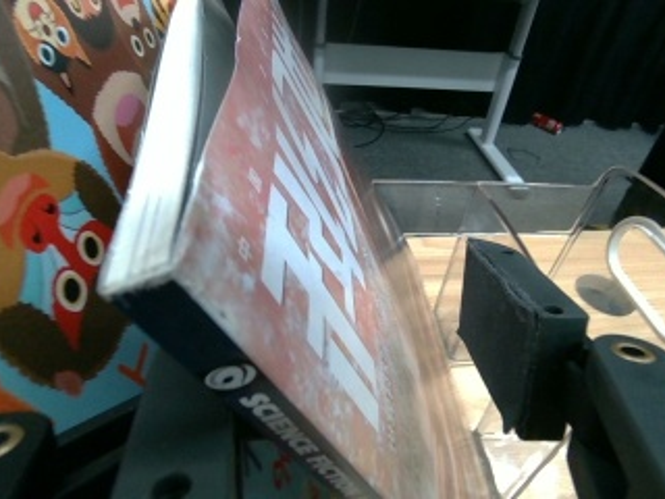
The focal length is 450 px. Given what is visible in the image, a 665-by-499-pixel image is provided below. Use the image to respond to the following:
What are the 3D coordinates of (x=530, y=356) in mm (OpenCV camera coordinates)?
(34, 18, 76)

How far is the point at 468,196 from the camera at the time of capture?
26.9cm

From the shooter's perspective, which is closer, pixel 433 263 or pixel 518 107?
pixel 433 263

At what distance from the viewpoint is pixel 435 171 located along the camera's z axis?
174.7 cm

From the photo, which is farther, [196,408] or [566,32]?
[566,32]

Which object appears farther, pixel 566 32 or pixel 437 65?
pixel 566 32

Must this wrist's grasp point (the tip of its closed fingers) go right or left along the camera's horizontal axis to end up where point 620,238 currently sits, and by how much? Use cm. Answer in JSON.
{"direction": "right", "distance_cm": 15.1}

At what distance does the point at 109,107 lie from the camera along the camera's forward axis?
104 millimetres

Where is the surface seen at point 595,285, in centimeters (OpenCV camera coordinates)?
(16.2, 2.3, 27.4)

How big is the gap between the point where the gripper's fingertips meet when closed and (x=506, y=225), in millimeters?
184

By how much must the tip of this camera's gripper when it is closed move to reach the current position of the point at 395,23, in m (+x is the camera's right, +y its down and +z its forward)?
(0.229, -0.864, 1.590)

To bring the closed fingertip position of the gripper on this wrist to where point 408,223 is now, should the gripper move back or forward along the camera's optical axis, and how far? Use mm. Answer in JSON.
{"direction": "forward", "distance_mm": 163}

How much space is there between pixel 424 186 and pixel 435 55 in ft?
5.32

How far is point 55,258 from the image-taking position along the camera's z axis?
7.9cm

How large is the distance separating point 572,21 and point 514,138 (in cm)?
52.8

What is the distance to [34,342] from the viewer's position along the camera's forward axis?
0.07m

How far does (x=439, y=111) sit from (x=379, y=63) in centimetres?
54.1

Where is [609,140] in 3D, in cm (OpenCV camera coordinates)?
(133.5, -52.4, 213.3)

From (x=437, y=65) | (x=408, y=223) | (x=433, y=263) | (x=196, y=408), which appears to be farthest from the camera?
(x=437, y=65)

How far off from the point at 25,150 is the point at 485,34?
1972 mm

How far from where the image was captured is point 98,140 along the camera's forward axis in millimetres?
98

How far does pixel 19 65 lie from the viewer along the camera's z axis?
79 millimetres

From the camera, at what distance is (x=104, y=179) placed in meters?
0.10

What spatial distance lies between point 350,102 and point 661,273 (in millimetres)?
1978

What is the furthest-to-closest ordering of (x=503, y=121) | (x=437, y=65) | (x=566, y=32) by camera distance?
(x=503, y=121), (x=566, y=32), (x=437, y=65)

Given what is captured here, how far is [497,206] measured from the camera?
265 millimetres

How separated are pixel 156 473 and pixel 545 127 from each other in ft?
7.91
